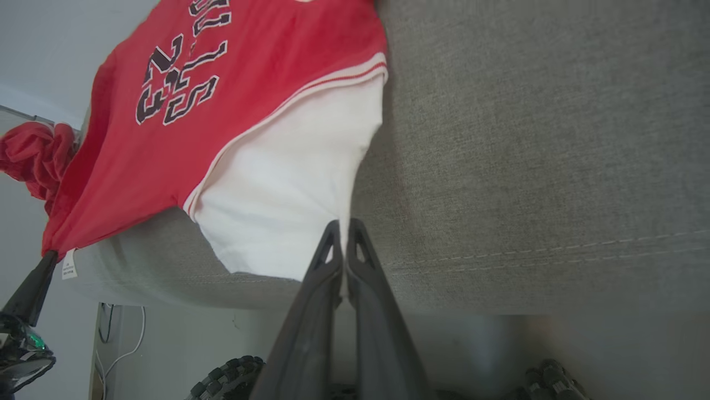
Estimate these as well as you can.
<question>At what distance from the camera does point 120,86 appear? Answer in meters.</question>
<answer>Approximately 0.299 m.</answer>
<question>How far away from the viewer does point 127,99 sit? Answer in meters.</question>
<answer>Approximately 0.280 m.</answer>
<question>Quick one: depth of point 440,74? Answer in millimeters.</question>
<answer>Approximately 123 mm.</answer>
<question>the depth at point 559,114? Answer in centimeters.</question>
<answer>Approximately 10.3 cm.</answer>
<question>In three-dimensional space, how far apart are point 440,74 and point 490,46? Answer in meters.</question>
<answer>Approximately 0.022 m.</answer>
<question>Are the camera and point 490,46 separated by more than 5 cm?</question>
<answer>Yes.</answer>
